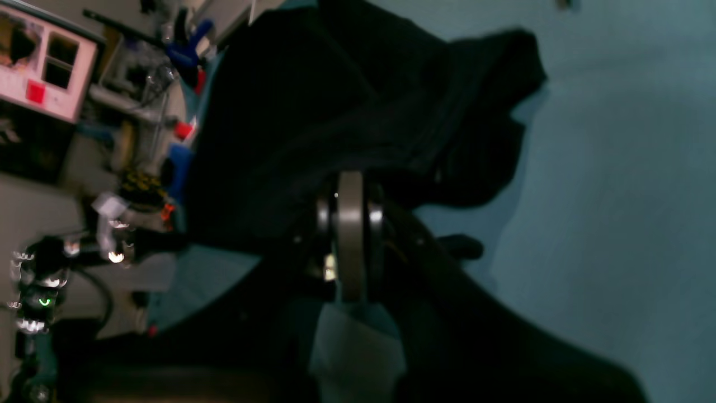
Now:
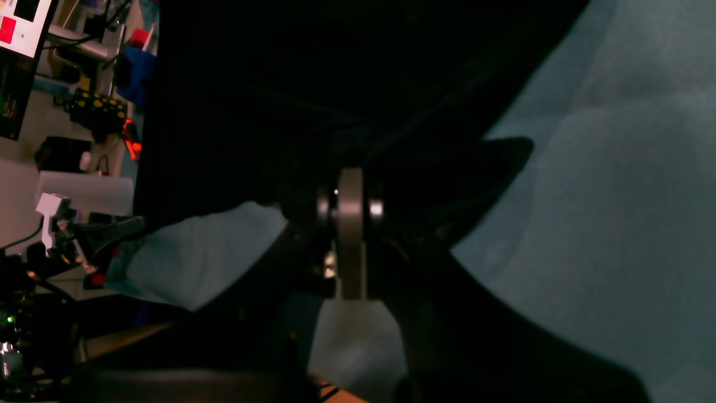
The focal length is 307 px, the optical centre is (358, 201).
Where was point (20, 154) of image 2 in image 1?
[68, 190]
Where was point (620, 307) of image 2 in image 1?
out of view
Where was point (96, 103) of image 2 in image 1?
[142, 186]
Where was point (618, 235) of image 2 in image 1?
out of view
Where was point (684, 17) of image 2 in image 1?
out of view
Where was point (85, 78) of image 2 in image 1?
[130, 129]
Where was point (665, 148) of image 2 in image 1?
out of view
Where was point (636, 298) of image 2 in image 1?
out of view
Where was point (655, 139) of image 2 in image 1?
out of view
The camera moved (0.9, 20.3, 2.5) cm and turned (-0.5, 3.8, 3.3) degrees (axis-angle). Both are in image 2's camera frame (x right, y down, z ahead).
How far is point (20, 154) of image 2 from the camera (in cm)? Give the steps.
Same point in image 1: (68, 190)
Lens distortion: too large to triangulate
Estimated depth ≈ 118.2 cm
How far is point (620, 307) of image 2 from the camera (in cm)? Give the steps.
Same point in image 1: out of view, so can't triangulate
Estimated depth ≈ 12.1 cm
